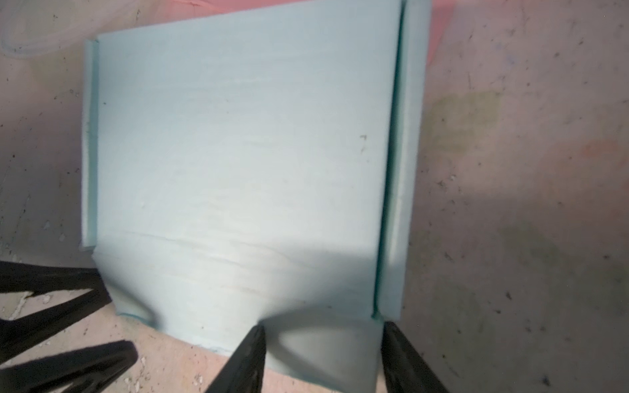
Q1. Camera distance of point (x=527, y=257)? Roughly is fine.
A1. 10 centimeters, roughly.

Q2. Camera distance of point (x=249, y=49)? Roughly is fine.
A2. 9 centimeters, roughly.

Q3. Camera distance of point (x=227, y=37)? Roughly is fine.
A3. 10 centimeters, roughly.

